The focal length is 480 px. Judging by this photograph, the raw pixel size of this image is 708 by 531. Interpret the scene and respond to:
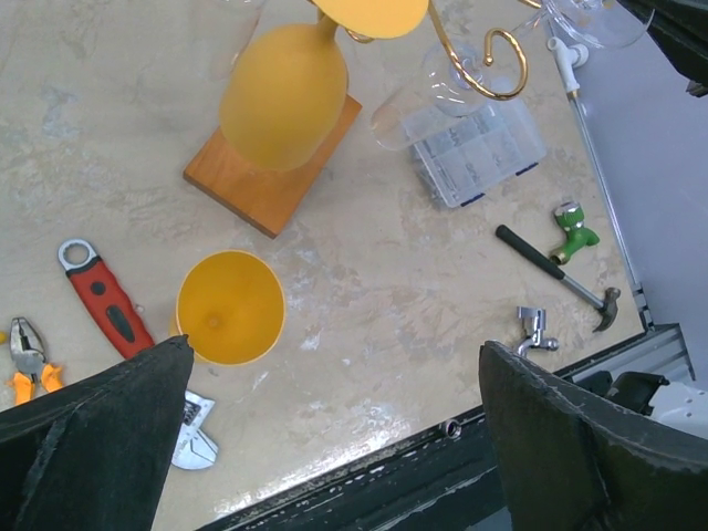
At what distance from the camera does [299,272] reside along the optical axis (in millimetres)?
554

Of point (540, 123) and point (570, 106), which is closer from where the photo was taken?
point (540, 123)

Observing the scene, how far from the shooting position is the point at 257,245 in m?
0.541

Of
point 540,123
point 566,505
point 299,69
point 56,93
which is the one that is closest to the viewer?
point 566,505

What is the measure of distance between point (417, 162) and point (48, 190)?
425 mm

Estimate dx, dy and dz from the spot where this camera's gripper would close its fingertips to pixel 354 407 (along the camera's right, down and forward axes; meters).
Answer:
(0.006, 0.139, 0.400)

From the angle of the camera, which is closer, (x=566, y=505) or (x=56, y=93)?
(x=566, y=505)

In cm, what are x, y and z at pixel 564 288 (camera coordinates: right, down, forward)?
(32.1, 3.5, 71.6)

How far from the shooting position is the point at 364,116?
633 mm

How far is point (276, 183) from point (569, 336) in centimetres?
48.2

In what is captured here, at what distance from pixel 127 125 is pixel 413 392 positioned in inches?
17.49

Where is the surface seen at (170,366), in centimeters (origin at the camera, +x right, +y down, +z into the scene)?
(-4.9, 2.7, 12.8)

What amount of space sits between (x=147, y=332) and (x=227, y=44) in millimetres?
352

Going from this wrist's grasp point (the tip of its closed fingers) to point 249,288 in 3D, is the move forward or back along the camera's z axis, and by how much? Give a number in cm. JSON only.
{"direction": "forward", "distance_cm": 24.7}

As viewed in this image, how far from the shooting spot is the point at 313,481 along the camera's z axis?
20.25 inches

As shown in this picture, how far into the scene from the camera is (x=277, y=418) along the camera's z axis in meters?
0.511

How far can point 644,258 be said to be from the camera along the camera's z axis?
82.7cm

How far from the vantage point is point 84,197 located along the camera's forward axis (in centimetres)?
48.0

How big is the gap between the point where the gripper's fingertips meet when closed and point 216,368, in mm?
384

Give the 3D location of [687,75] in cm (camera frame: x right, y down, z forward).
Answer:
(19.1, -10.8, 26.7)

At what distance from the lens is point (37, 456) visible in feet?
0.245

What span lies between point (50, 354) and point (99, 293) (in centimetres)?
6.9

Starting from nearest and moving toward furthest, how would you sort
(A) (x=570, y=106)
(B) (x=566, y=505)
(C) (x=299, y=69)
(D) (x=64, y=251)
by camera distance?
1. (B) (x=566, y=505)
2. (C) (x=299, y=69)
3. (D) (x=64, y=251)
4. (A) (x=570, y=106)

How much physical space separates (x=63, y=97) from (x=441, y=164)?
0.439 metres

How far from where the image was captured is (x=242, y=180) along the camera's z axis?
20.78 inches

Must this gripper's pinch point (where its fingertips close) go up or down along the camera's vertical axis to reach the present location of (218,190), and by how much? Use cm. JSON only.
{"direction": "up", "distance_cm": 10.6}

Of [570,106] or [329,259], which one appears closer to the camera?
[329,259]
